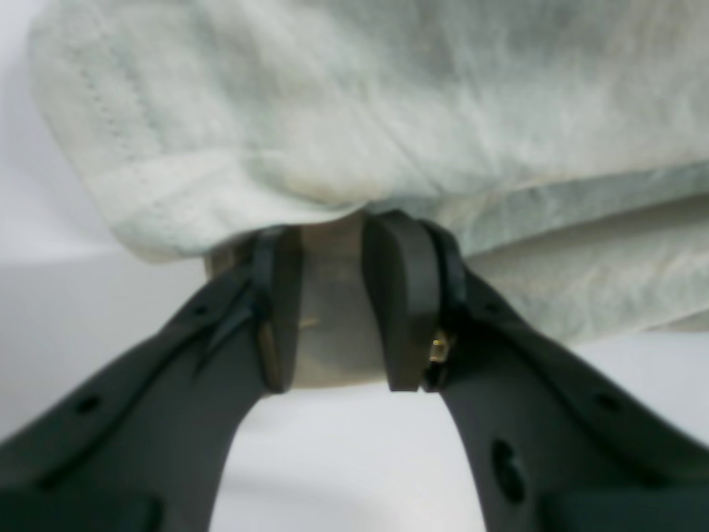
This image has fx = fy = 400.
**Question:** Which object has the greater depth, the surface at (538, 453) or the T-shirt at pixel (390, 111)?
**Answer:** The T-shirt at pixel (390, 111), I'd say.

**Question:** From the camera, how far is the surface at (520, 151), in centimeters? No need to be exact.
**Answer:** It's roughly 10cm from the lens.

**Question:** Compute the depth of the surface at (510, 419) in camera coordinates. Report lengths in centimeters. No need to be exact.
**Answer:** I'd estimate 7cm.

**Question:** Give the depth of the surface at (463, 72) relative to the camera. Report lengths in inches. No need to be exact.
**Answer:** Close to 4in.

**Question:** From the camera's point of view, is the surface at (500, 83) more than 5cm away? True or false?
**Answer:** True.

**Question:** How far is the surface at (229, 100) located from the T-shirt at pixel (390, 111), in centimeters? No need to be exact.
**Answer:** Best guess: 4cm.

